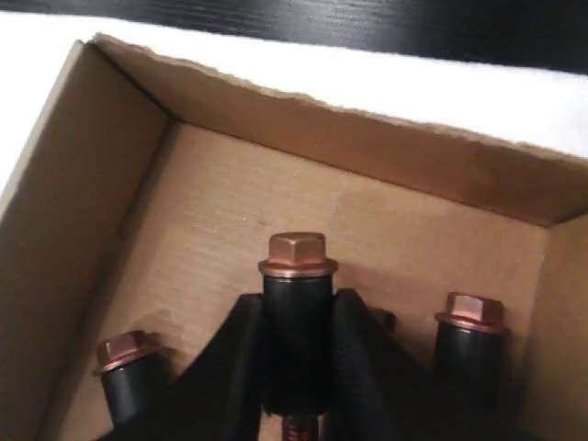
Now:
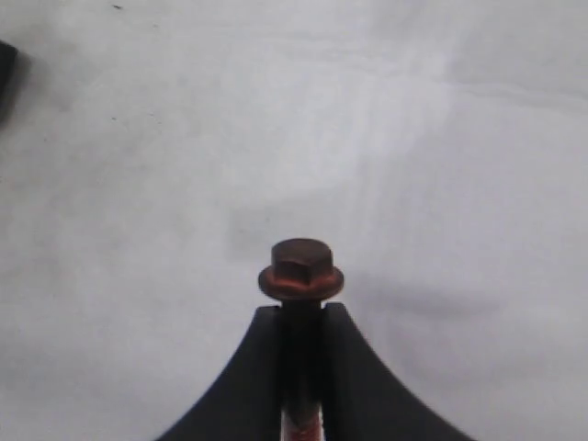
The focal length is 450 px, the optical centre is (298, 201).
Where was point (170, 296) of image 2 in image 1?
out of view
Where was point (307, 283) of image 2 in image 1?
moved
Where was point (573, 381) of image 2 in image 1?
out of view
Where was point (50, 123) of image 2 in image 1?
out of view
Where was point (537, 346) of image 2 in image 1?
out of view
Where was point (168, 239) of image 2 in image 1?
out of view
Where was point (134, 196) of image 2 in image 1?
out of view
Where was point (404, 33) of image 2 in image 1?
out of view
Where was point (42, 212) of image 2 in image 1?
out of view
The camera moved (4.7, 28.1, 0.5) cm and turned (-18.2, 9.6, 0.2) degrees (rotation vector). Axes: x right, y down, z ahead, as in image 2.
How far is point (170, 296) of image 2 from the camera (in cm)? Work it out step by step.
Match in image 1: out of view, so can't triangulate
Depth by eye ≈ 17.6 cm
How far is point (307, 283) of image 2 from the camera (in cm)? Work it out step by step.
Match in image 1: it moved, so can't triangulate
Depth by eye ≈ 9.5 cm
